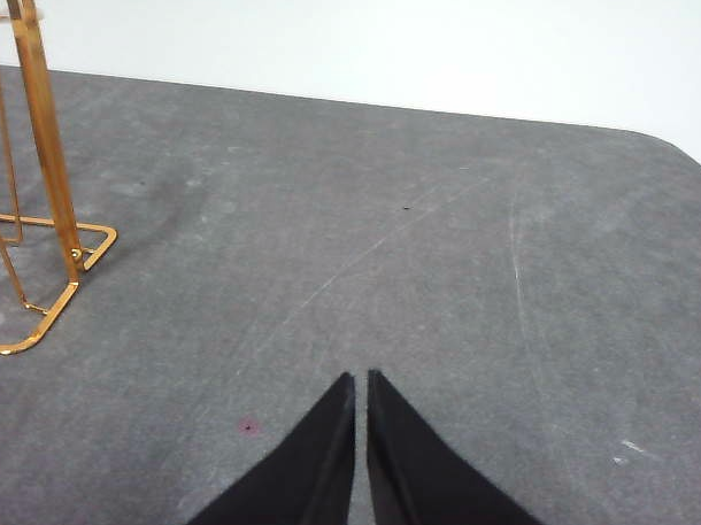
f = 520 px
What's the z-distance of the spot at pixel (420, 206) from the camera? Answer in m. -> Approximately 0.460 metres.
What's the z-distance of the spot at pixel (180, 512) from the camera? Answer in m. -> Approximately 0.212 metres.
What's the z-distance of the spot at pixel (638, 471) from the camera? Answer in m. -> Approximately 0.251 metres.
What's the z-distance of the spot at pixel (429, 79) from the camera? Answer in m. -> Approximately 0.677 metres.
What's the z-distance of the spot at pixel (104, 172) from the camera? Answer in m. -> Approximately 0.452 metres.
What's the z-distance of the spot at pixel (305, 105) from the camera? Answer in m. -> Approximately 0.663 metres.
